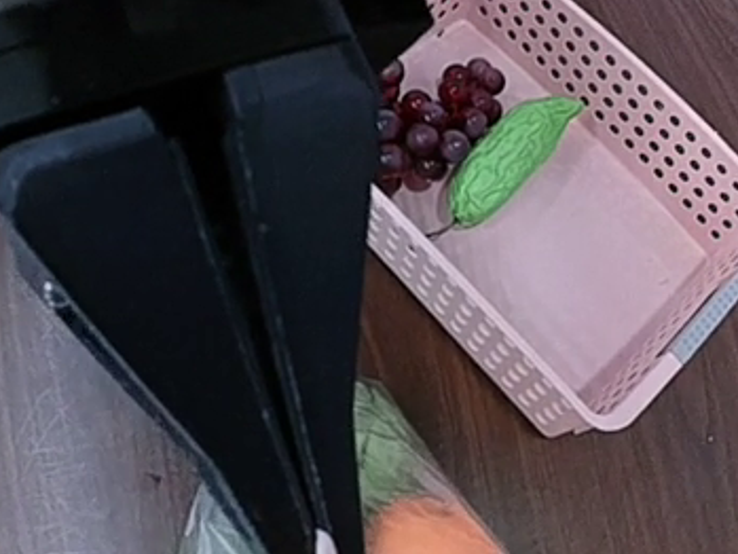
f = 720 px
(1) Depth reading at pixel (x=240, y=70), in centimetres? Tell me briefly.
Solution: Its depth is about 7.9 cm.
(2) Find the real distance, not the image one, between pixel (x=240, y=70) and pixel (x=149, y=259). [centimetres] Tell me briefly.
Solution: About 2.4 cm apart.
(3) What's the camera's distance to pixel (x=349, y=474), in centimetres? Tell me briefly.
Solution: Looks like 9.7 cm.
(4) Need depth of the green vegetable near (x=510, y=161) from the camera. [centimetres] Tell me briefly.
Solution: Roughly 44.4 cm from the viewpoint.
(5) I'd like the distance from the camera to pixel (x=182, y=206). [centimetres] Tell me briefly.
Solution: About 7.7 cm from the camera.
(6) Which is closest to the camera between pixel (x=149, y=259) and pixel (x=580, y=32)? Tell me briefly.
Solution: I'd say pixel (x=149, y=259).
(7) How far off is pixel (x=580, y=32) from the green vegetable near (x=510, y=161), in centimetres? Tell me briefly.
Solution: It comes to 11.5 cm.
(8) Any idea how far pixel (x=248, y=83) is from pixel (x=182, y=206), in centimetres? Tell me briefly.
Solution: Best guess: 1.6 cm.
